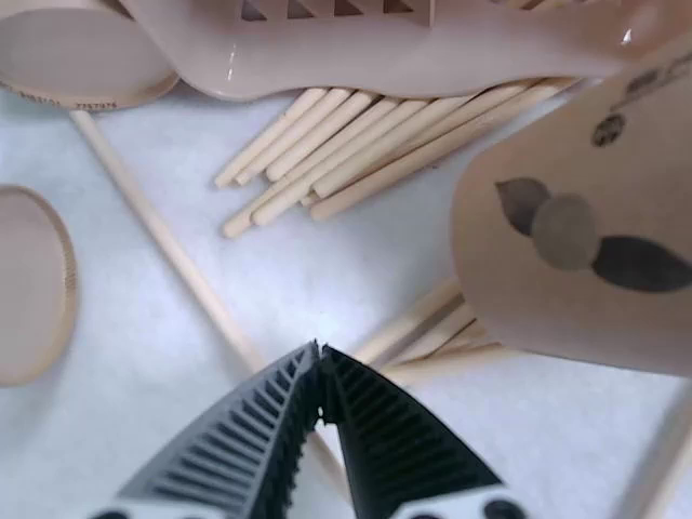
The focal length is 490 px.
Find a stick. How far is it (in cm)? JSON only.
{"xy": [310, 96], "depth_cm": 15.7}
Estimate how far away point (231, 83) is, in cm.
16.3
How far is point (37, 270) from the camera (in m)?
0.143
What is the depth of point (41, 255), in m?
0.145
